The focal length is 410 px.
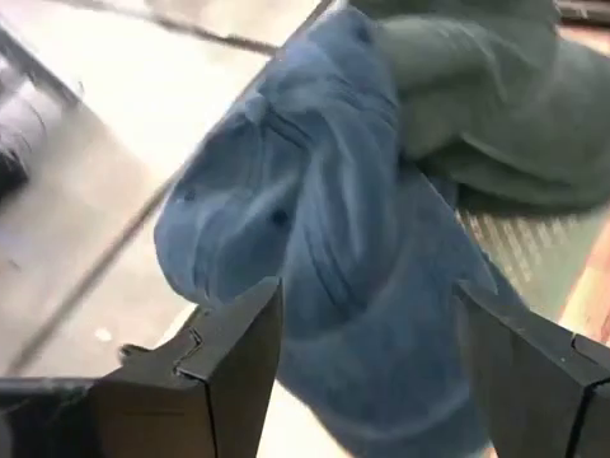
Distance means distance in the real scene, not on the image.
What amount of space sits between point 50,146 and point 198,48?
3.384 feet

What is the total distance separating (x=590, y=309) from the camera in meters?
0.40

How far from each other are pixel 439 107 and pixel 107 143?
239.5 cm

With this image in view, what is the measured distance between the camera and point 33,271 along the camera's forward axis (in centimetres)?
199.6

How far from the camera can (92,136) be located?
2.37 meters

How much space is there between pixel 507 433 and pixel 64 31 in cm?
380.6

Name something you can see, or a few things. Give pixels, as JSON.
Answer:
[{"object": "blue cap", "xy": [327, 242]}]

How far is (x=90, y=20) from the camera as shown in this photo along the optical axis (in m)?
3.04

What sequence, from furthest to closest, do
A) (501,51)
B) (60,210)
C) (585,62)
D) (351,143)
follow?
(60,210) → (585,62) → (501,51) → (351,143)

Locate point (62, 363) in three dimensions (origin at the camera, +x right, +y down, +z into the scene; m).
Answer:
(-0.958, 0.533, 1.678)

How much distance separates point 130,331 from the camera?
1636 millimetres

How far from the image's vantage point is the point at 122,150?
7.233 feet

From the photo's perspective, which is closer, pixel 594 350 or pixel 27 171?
pixel 594 350

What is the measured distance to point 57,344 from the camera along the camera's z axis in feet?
5.68

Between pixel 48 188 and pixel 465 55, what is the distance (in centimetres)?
251.6

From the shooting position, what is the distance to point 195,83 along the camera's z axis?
2.27 metres

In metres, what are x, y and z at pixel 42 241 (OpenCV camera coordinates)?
(-1.281, 0.059, 2.082)

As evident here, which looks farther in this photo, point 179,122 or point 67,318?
point 179,122
